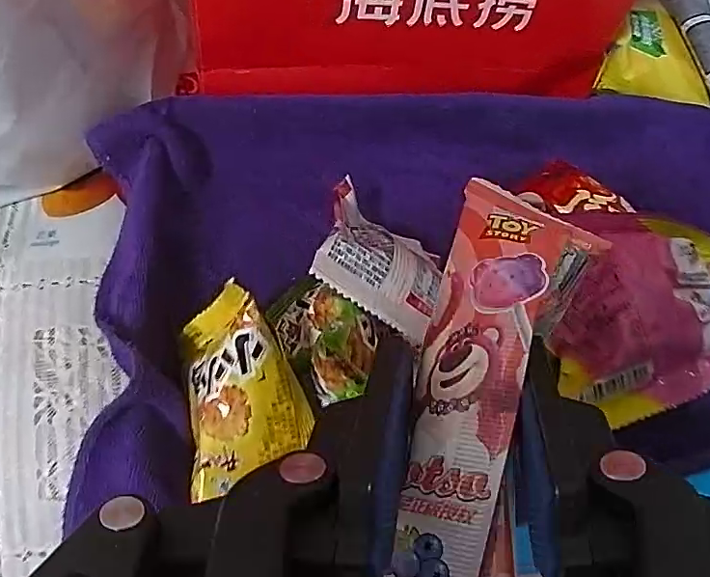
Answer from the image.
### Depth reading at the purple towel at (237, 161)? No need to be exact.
29 cm

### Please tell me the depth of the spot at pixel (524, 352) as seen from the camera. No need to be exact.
10 cm

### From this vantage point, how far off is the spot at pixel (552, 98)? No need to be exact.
30 cm

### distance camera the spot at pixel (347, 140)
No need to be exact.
29 cm

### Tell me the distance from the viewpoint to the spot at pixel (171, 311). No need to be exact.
23 cm

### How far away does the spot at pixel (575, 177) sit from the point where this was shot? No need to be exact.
29 cm

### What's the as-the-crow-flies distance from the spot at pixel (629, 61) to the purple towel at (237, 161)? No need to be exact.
24 cm

